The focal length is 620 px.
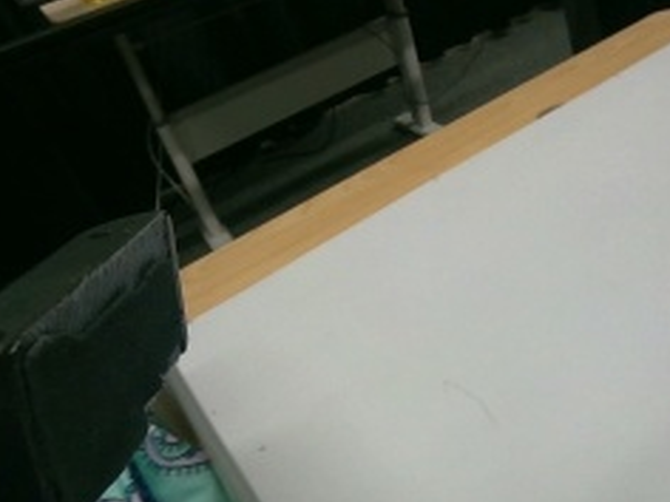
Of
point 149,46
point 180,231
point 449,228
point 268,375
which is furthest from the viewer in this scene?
point 180,231

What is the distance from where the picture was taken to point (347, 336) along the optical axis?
13.59 inches

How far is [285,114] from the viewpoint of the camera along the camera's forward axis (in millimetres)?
1822

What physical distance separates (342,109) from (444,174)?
1.987 m

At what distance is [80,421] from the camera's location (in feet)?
0.242

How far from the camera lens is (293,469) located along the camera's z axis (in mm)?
283

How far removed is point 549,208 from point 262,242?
22.5 centimetres

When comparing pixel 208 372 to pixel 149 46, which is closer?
pixel 208 372

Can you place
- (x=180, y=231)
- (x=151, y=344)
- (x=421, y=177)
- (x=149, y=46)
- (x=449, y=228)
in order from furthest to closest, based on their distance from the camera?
(x=180, y=231), (x=149, y=46), (x=421, y=177), (x=449, y=228), (x=151, y=344)

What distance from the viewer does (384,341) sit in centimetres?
33.3

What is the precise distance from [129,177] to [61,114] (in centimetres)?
22.8

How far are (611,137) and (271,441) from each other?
0.317 metres

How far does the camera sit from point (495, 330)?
31.3cm

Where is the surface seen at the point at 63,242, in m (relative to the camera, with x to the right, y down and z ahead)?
(-0.700, -0.021, 1.702)

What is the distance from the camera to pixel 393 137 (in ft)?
6.833

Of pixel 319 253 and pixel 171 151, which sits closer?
pixel 319 253

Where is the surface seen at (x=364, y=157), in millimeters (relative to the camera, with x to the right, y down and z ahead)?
(103, -304, 2017)

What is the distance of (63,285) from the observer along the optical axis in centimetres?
7.7

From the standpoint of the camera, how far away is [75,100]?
160.5cm

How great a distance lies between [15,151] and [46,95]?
0.511 feet

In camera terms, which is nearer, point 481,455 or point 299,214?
point 481,455

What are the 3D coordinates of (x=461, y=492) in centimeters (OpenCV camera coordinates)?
(5.2, 9.9, 24.6)

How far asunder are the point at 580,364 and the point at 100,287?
0.249 metres
